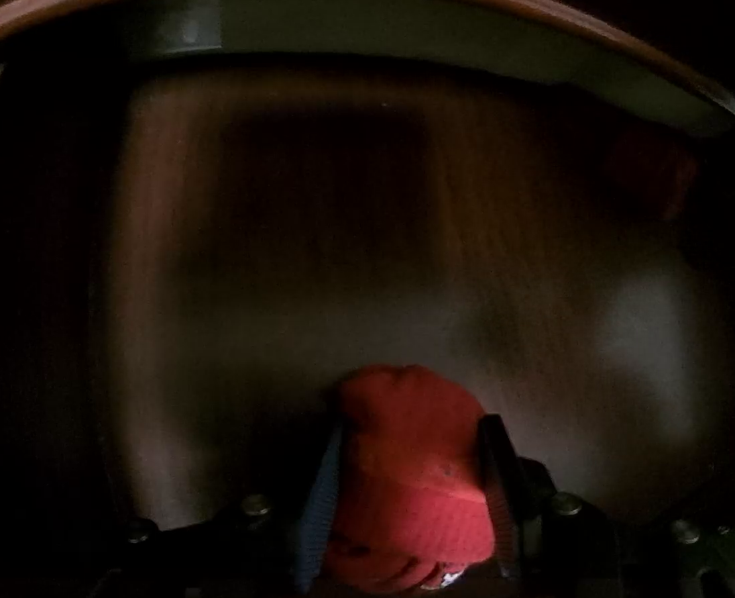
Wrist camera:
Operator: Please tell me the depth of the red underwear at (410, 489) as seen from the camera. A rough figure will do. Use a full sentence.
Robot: Looking through the camera, the red underwear at (410, 489) is about 0.10 m away.
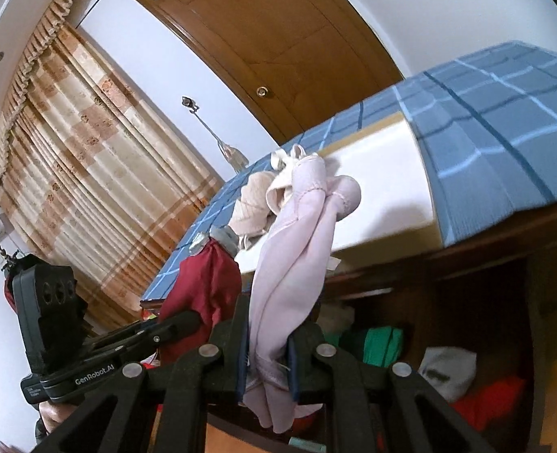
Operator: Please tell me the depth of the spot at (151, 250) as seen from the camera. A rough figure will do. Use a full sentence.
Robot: Looking through the camera, the spot at (151, 250) is about 1.76 m away.
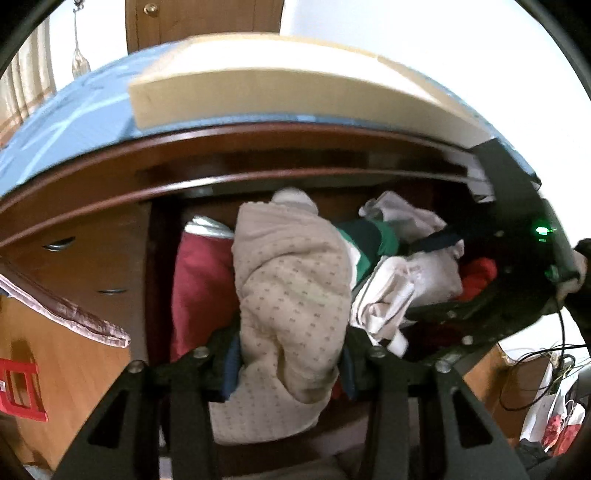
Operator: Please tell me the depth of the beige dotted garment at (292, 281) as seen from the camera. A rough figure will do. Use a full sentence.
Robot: Looking through the camera, the beige dotted garment at (292, 281) is about 0.09 m away.
